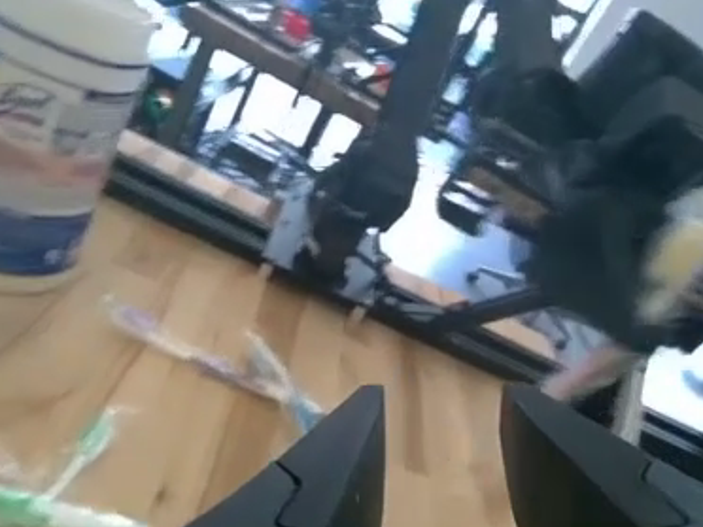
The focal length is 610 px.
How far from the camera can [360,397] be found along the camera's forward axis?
96 mm

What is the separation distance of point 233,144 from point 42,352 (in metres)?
2.529

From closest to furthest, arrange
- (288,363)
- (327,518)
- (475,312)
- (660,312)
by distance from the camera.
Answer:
(327,518)
(660,312)
(288,363)
(475,312)

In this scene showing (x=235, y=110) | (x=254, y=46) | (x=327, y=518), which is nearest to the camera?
(x=327, y=518)

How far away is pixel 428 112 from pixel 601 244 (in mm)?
341

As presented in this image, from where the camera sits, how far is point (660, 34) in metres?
0.339

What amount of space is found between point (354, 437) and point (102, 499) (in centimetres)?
31.0

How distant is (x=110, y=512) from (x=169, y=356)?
0.147 meters

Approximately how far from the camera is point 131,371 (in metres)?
0.432

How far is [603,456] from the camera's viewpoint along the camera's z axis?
0.239 feet

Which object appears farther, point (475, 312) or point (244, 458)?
point (475, 312)

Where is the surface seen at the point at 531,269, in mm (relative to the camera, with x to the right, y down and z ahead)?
(94, 3, 312)

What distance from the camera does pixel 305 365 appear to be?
536 mm

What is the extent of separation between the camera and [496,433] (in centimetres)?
58.5

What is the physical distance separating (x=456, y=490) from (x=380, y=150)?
0.321 meters

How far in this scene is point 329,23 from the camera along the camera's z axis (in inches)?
75.38

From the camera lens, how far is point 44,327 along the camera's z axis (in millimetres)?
430

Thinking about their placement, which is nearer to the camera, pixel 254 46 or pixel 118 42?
pixel 118 42

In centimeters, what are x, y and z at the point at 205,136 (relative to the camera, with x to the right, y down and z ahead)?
(-63.6, -55.2, 276.1)

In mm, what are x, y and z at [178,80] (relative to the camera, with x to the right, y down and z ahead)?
(-644, -685, 2375)

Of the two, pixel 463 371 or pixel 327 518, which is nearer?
pixel 327 518

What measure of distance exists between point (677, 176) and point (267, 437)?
0.314 metres

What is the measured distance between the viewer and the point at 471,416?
59.2 centimetres
